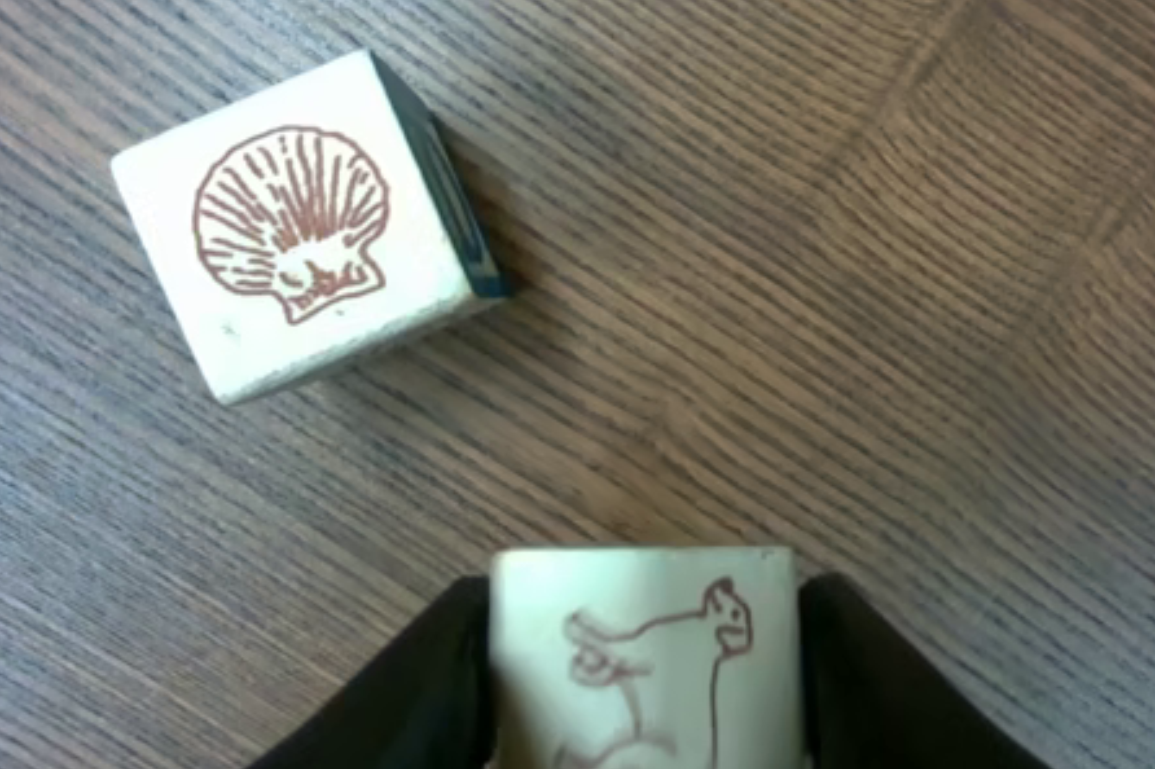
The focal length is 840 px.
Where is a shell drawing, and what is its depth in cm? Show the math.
Location: (296, 192)
Endpoints: (291, 128), (291, 322)
Span in the image = 322 - 128 = 194 px
Actual span ~ 2.1 cm
Depth = focal length * actual span / span in the image = 840 * 2.1 / 194 = 9.1 cm
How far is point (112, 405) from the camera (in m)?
0.12
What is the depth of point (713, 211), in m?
0.12
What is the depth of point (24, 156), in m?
0.12
